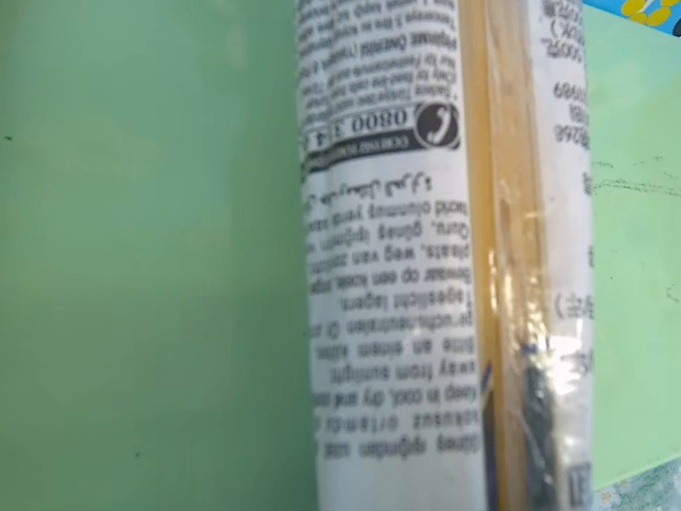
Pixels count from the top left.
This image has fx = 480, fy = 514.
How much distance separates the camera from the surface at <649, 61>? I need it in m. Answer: Roughly 0.217 meters from the viewpoint.
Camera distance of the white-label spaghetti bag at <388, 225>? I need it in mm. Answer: 66 millimeters from the camera.
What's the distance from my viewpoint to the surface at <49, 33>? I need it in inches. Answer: 5.1 inches from the camera.
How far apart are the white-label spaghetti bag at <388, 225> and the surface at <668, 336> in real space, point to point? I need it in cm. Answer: It's about 14.9 centimeters.
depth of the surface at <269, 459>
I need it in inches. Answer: I'd say 4.3 inches.
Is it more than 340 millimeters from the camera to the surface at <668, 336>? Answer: nope
